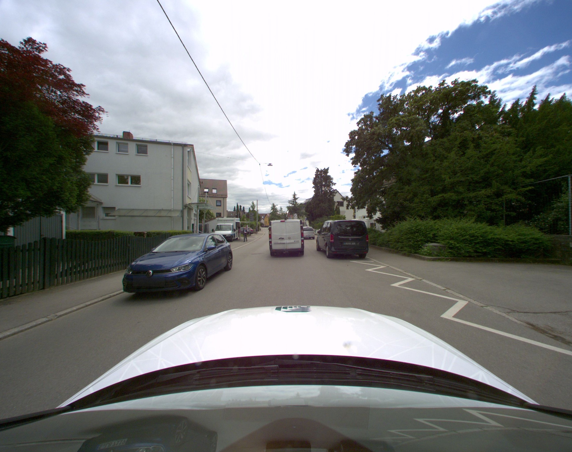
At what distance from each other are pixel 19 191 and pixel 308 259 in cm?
889

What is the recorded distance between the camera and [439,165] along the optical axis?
1072cm

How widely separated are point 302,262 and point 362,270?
9.19 feet

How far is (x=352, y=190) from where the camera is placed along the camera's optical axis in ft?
54.9

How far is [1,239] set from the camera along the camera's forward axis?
4.82m

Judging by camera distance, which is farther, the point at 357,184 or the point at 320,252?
the point at 357,184

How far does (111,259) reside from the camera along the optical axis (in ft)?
25.2

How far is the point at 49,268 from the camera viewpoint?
572 centimetres

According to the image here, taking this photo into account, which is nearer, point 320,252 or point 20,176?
point 20,176

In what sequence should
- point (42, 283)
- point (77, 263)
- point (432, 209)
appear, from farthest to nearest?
point (432, 209)
point (77, 263)
point (42, 283)

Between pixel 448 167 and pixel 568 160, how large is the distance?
708 cm

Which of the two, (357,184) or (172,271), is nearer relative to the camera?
(172,271)

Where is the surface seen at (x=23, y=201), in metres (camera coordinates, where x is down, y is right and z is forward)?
(-0.54, -6.15, 4.95)

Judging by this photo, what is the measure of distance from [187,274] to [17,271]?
3811 millimetres

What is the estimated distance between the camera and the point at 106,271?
7472mm

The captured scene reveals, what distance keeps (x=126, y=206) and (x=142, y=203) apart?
1203 millimetres

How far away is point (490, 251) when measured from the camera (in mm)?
8843

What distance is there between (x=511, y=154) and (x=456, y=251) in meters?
5.68

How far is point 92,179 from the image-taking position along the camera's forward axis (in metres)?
6.75

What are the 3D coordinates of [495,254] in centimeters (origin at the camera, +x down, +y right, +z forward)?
(124, 857, 892)

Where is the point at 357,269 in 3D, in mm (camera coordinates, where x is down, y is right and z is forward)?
(1544, 2358, 7514)

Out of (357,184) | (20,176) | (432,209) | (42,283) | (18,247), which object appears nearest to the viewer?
(20,176)

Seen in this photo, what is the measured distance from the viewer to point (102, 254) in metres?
7.30
